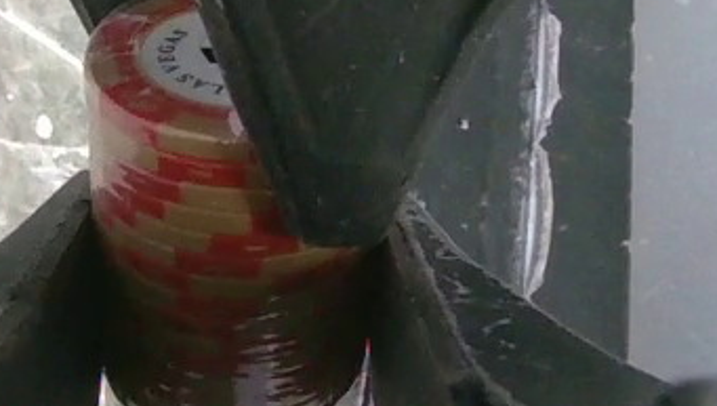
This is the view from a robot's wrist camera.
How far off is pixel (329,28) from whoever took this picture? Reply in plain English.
Somewhere near 8 centimeters.

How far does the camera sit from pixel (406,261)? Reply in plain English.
11 centimeters or so.

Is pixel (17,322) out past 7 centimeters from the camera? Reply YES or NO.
YES.

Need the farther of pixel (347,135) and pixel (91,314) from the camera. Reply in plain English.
Pixel (91,314) is the more distant one.

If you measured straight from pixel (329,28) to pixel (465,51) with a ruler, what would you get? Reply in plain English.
Approximately 2 centimeters.

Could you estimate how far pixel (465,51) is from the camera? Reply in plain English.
It's about 10 centimeters away.

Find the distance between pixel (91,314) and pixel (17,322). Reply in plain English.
Roughly 3 centimeters in a straight line.

